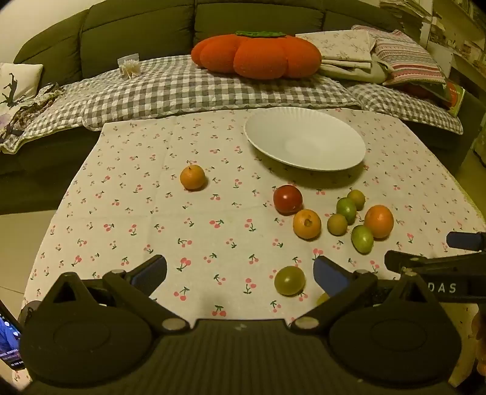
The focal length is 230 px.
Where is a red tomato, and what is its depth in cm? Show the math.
Location: (287, 198)
Opposite edges: (273, 199), (302, 199)
Apparent size = 302 - 273 = 29 px
Actual size: about 3.7 cm
Distance from the camera = focal length * actual size / apparent size = 230 * 3.7 / 29 = 29.3 cm
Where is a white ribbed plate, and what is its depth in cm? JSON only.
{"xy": [296, 136], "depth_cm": 40.7}
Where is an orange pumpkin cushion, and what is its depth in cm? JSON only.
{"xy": [258, 58], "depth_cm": 43.8}
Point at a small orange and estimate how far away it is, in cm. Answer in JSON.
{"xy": [378, 218], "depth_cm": 24.3}
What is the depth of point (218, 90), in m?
0.481
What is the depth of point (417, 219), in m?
0.275
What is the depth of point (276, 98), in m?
0.490
